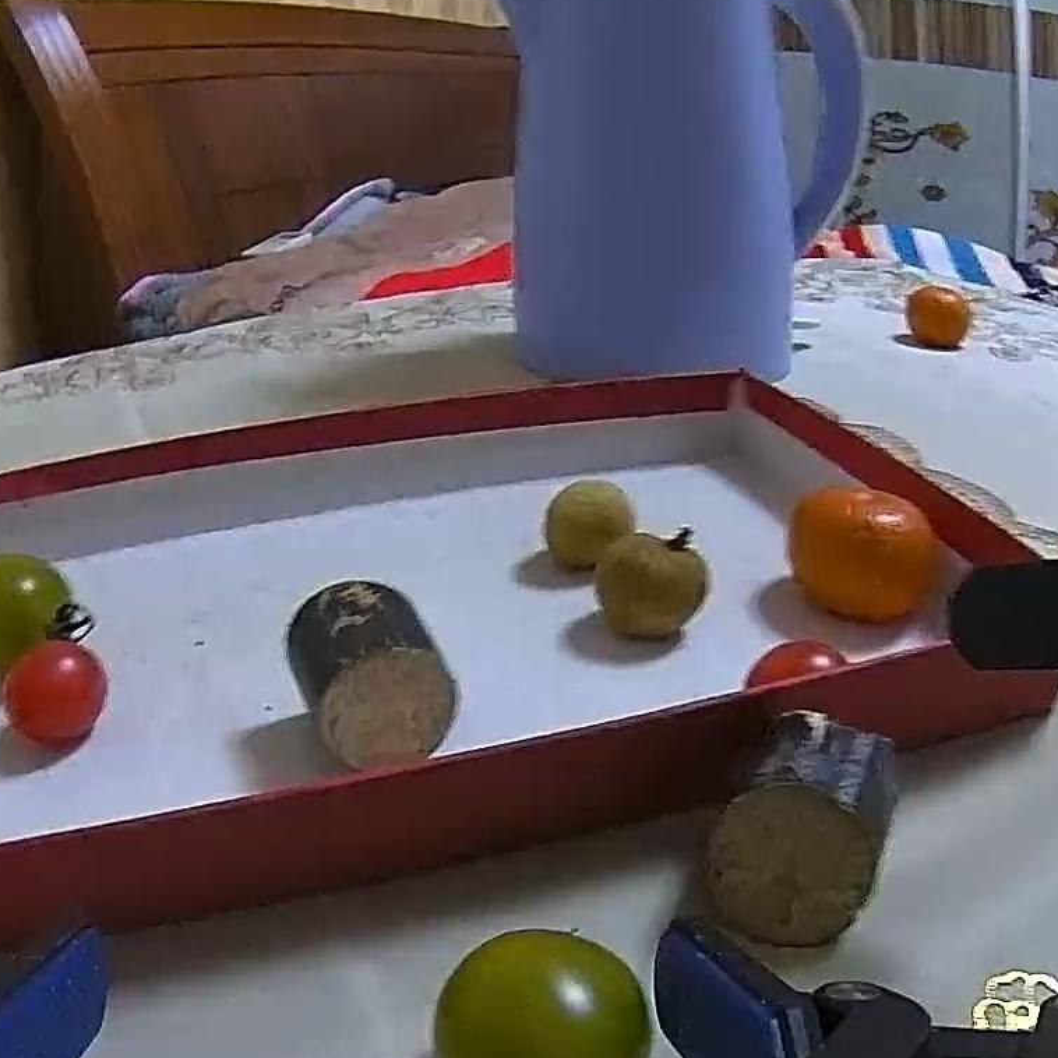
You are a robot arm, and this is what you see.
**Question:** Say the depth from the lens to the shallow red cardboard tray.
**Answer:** 36.9 cm.

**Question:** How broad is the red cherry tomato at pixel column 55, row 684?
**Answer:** 2.5 cm.

